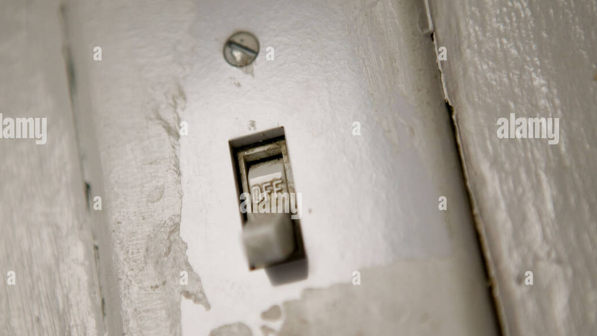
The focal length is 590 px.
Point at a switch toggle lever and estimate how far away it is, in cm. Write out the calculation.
Location: (267, 199)
Edges: (258, 133), (276, 263)
Size in pixels = sqrt((276 - 258)^2 + (263 - 133)^2) = 131 px
Actual size: about 2.4 cm
Depth = focal length * actual size / size in pixels = 590 * 2.4 / 131 = 10.8 cm
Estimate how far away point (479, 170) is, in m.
0.10
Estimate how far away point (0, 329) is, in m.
0.12
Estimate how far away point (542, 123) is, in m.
0.10
